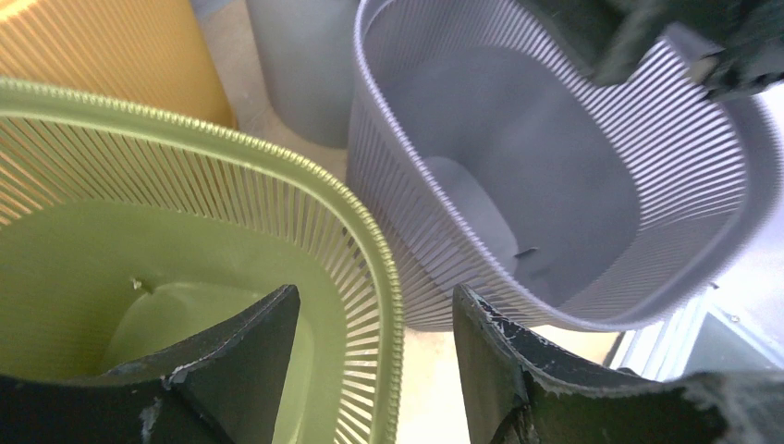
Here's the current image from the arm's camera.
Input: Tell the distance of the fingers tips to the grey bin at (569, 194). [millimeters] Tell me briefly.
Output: About 322 millimeters from the grey bin at (569, 194).
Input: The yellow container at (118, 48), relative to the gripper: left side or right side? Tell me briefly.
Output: The yellow container? left.
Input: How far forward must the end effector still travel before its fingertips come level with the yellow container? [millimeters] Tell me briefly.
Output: Something like 151 millimeters.
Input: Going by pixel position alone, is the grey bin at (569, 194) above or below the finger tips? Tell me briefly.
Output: In the 2D image, the grey bin at (569, 194) is above the finger tips.
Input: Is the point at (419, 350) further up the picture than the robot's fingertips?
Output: No.
